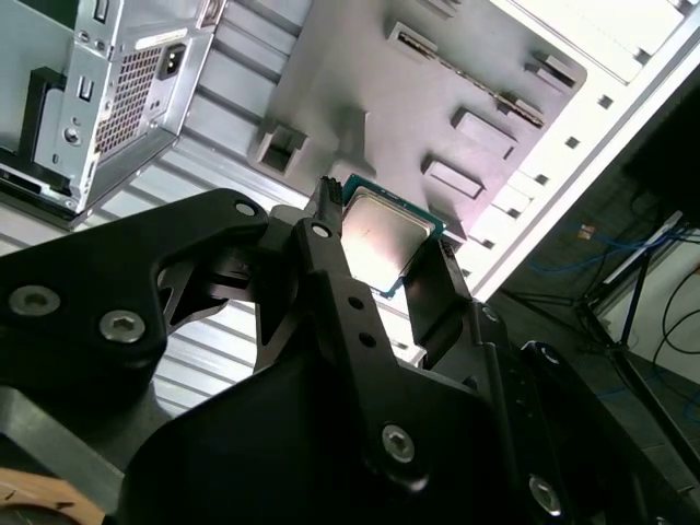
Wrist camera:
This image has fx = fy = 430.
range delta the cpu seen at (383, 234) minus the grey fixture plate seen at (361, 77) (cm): -20.4
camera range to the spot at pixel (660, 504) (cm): 8.2
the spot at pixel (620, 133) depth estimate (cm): 37.6
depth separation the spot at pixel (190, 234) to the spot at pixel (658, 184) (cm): 107.2
